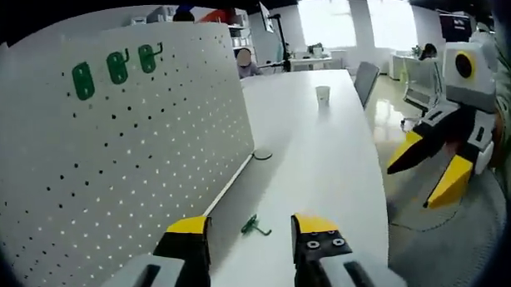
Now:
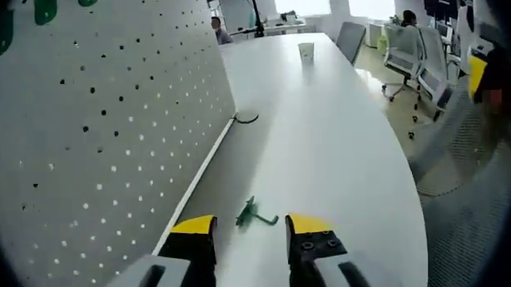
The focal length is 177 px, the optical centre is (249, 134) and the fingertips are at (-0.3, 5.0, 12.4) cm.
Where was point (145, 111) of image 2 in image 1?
[172, 144]
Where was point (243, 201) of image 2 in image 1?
[248, 217]
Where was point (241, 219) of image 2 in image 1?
[244, 230]
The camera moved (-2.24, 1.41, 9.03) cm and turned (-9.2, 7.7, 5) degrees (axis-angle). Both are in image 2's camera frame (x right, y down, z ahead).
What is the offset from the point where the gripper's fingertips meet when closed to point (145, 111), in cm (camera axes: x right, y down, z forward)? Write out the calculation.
Same point in image 1: (172, 144)
Lens distortion: too large to triangulate
Depth ≈ 17.8 cm
Right of the camera ≈ -12.0 cm
Down from the camera ≈ -2.6 cm
Offset = (right, down, depth) - fingertips = (-12.0, -2.6, 17.8) - (-0.3, 5.0, 12.4) = (-11.7, -7.6, 5.4) cm
Between the fingers? no
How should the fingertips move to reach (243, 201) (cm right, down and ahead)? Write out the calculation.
Same point in image 1: (248, 217)
Lens distortion: too large to triangulate
Depth ≈ 23.0 cm
Right of the camera ≈ -0.7 cm
Down from the camera ≈ 9.1 cm
Offset = (right, down, depth) - fingertips = (-0.7, 9.1, 23.0) - (-0.3, 5.0, 12.4) = (-0.4, 4.1, 10.6) cm
Between the fingers? no
